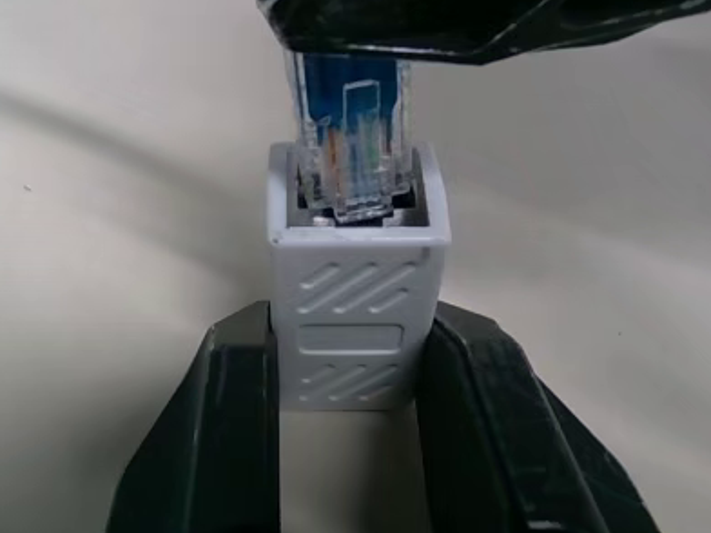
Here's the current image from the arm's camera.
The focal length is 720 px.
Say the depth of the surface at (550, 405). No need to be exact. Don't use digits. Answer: Seventy-three millimetres
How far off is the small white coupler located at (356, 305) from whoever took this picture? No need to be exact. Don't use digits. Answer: Eighty-four millimetres
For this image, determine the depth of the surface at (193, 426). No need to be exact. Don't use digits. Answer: Sixty-seven millimetres
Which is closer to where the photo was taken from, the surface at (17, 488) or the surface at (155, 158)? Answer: The surface at (17, 488)
